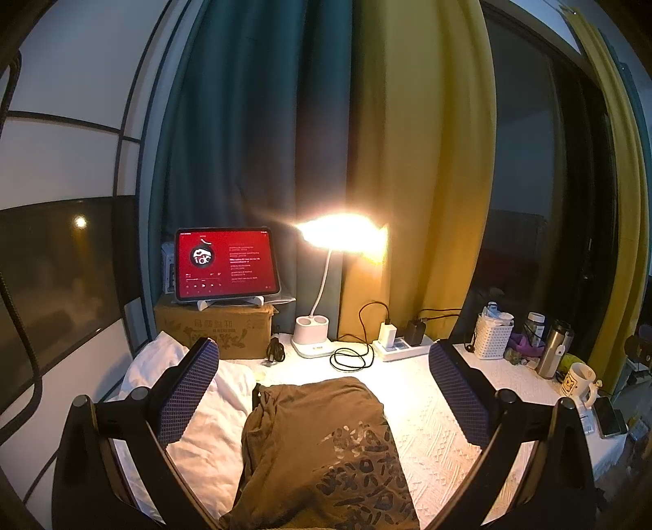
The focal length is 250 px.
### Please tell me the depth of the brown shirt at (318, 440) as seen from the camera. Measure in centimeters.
~34.0 centimeters

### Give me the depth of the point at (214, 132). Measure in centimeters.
~53.9 centimeters

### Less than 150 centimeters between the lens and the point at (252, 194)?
yes

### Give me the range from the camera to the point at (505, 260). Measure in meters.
~0.714 meters

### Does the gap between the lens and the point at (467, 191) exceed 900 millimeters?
no

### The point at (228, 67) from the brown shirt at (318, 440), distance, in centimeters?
~85.4 centimeters

